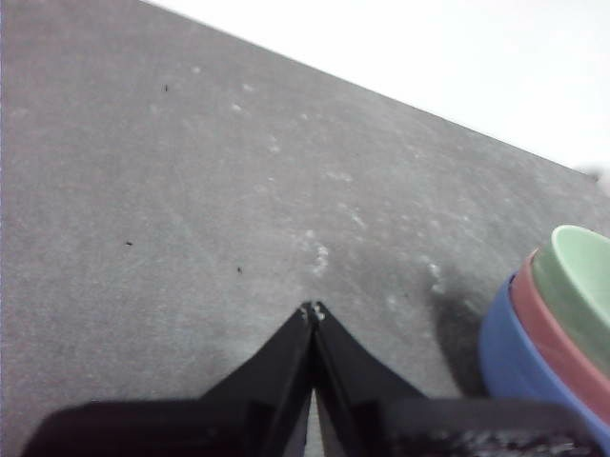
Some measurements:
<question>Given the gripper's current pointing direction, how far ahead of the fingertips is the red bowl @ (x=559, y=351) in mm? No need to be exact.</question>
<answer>About 80 mm</answer>
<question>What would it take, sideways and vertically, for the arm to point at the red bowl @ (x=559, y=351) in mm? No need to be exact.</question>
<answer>Right: 132 mm, down: 71 mm</answer>
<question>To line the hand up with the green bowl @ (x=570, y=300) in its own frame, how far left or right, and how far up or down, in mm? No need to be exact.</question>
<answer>Right: 139 mm, down: 46 mm</answer>
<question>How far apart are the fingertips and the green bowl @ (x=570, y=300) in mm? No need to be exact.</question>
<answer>About 173 mm</answer>
